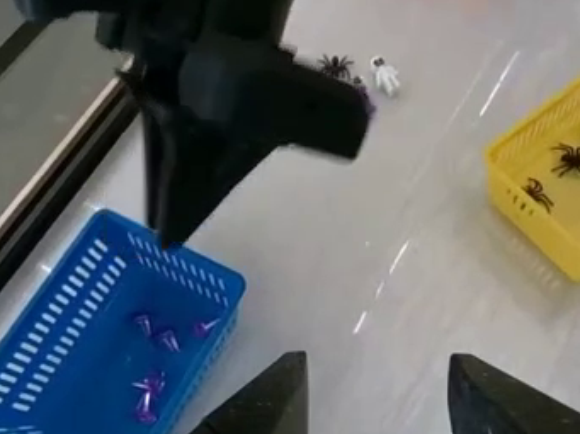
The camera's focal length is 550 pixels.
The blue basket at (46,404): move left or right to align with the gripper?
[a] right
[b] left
[a]
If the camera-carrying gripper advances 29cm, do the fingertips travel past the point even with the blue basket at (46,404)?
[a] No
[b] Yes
[b]
